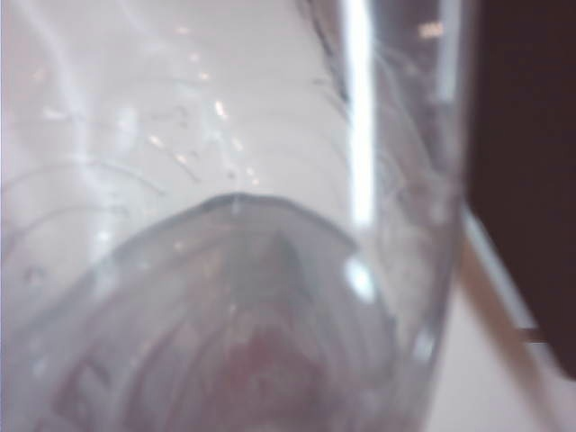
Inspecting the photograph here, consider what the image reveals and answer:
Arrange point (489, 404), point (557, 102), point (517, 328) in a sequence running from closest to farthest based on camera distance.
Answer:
1. point (557, 102)
2. point (489, 404)
3. point (517, 328)

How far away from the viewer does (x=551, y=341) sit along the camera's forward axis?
0.625 meters

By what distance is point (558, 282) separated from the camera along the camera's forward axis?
1.847 ft

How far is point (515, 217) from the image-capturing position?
54.7 cm

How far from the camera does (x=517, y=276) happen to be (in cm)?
59.7

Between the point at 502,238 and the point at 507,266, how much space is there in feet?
0.168

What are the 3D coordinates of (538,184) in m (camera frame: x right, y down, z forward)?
(0.302, -0.037, 0.506)

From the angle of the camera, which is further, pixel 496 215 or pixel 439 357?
pixel 496 215

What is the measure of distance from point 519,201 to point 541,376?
0.354m

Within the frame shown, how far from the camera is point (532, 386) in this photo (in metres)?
0.644

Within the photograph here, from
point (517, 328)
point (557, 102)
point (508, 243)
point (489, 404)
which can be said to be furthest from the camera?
point (517, 328)

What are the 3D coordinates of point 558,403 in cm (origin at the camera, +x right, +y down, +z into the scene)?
(47.1, 33.6, 72.5)

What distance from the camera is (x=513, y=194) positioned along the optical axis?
0.531 metres

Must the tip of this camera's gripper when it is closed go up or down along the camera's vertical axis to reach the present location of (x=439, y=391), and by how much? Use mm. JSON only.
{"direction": "down", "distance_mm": 146}

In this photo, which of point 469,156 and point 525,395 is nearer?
point 469,156

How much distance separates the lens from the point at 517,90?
46.2 cm

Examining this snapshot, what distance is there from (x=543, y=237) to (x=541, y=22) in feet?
0.877

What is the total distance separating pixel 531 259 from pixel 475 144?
185 mm

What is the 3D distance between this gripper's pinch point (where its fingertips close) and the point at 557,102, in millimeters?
486

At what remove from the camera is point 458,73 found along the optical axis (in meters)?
0.510

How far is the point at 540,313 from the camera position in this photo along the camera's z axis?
608 millimetres

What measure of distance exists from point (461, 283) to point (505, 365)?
15.2cm

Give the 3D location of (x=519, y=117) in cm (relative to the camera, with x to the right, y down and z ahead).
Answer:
(26.2, -11.3, 47.6)

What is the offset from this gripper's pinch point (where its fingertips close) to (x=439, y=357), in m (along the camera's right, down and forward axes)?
(0.168, 0.118, 0.351)

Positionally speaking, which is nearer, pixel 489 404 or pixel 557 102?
pixel 557 102

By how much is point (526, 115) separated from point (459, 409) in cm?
33.7
